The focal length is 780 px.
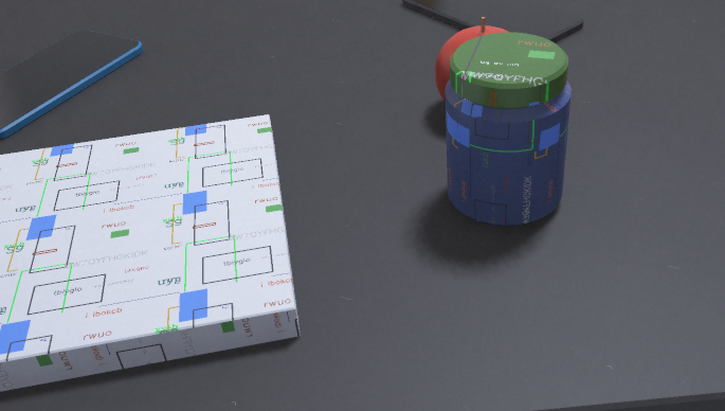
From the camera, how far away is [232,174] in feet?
1.574

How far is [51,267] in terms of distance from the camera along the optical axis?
42.4 centimetres

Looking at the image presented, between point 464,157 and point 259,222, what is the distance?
0.390ft

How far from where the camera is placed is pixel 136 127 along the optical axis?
1.883 ft

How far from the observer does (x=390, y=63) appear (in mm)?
622

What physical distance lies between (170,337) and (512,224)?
0.637 ft

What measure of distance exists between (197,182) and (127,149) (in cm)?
6.7

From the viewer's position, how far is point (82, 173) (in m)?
0.494

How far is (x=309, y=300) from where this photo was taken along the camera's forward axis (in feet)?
1.368

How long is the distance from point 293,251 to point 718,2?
1.489ft

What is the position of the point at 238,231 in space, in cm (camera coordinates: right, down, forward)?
(-6.8, 1.4, 43.5)

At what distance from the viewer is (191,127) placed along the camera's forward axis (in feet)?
1.731

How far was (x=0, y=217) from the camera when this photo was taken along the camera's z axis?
464 millimetres

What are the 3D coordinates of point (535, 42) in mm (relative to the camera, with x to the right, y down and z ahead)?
(95, -89, 426)

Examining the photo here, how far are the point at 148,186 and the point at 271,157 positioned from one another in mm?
75

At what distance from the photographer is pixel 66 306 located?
399 mm

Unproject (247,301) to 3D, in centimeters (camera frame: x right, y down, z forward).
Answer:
(-5.7, 4.7, 39.1)
